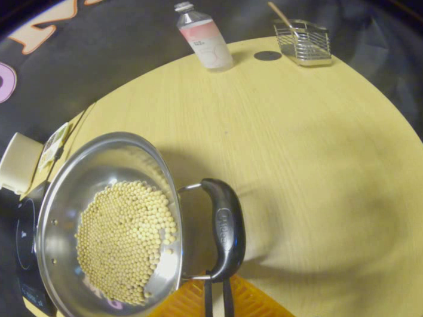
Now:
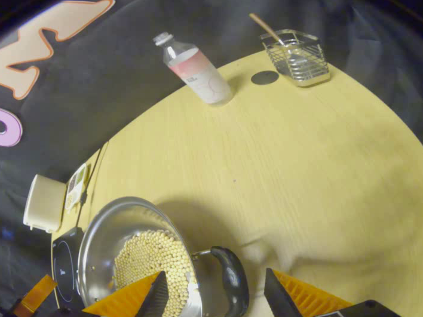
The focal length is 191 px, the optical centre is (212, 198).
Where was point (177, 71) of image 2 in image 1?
[186, 35]
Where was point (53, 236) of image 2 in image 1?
[21, 197]
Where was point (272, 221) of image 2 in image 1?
[263, 171]
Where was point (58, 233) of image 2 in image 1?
[26, 193]
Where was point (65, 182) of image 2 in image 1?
[42, 143]
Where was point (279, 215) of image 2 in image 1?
[271, 167]
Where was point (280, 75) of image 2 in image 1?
[283, 55]
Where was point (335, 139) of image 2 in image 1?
[330, 109]
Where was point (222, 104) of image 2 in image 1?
[221, 71]
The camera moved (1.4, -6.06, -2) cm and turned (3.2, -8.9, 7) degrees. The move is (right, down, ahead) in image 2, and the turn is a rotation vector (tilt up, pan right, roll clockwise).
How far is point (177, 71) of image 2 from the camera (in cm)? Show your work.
Match in image 1: (186, 35)
Lens distortion: too large to triangulate
Depth by eye ≈ 24.9 cm
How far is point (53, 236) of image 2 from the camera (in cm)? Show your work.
Match in image 1: (21, 197)
Lens distortion: too large to triangulate
Depth by eye ≈ 64.2 cm
